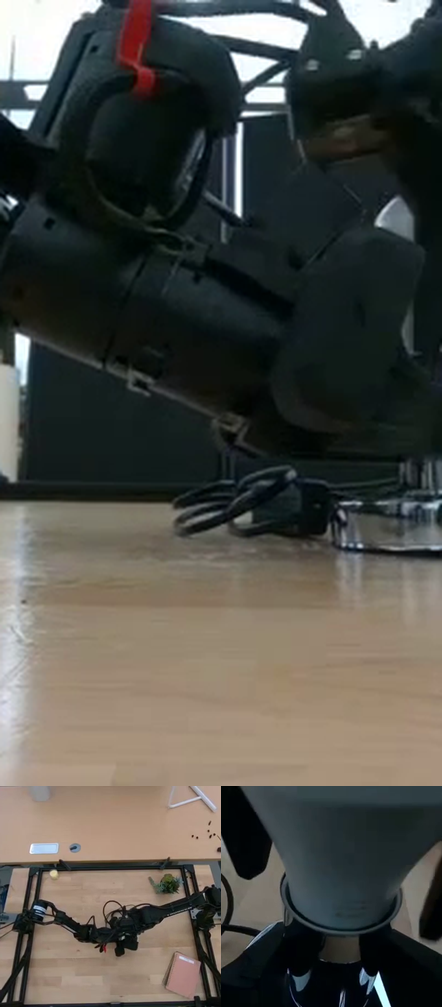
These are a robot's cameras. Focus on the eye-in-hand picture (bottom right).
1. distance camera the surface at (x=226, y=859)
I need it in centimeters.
21.6 cm.
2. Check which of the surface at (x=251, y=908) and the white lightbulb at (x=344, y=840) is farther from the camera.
The surface at (x=251, y=908).
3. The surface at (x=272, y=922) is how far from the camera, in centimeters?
16.4 cm.
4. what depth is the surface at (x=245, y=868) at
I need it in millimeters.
79 mm.
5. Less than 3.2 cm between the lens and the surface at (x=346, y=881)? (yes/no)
No.
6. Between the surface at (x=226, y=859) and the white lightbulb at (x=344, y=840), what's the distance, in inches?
7.7 in.
